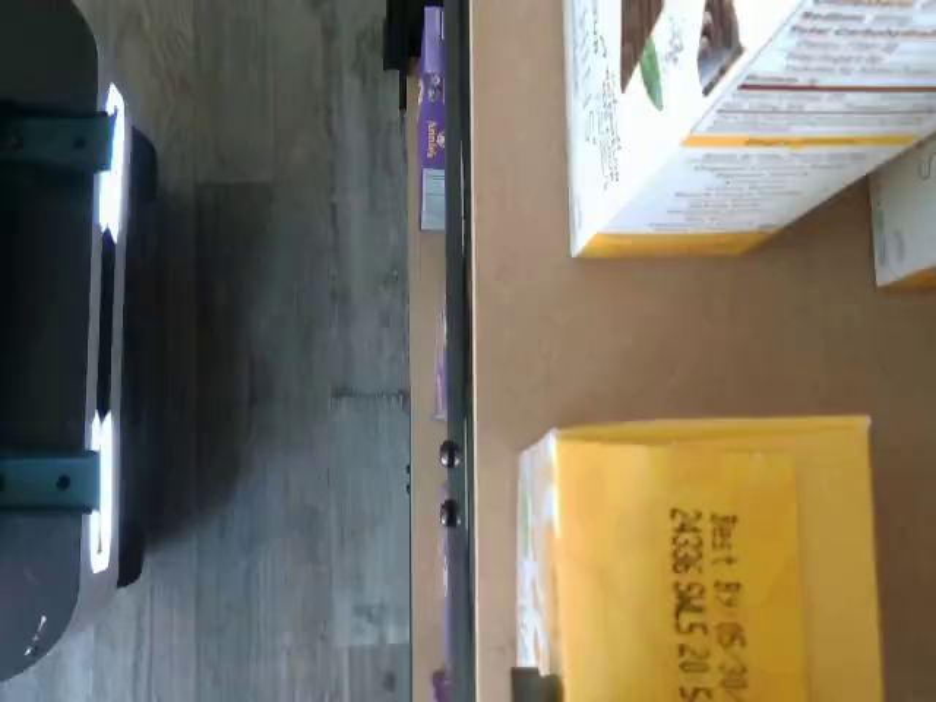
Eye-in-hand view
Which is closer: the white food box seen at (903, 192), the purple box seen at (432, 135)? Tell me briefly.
The white food box, it seems.
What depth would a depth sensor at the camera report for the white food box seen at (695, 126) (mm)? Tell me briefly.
162 millimetres, roughly.
